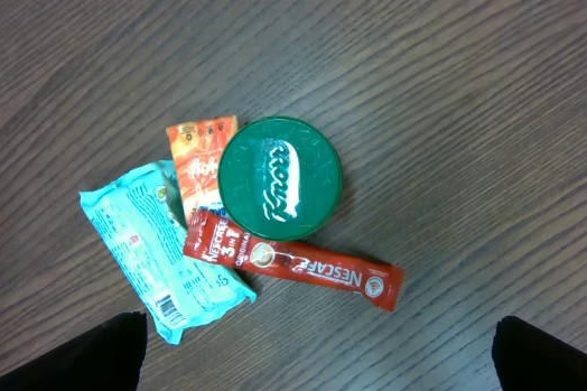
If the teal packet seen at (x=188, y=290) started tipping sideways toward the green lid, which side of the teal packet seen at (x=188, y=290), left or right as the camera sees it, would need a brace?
right

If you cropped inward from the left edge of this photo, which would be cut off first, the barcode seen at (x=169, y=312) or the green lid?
the barcode

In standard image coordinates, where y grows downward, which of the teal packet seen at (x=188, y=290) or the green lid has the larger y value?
the teal packet

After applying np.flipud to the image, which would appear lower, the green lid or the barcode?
the green lid

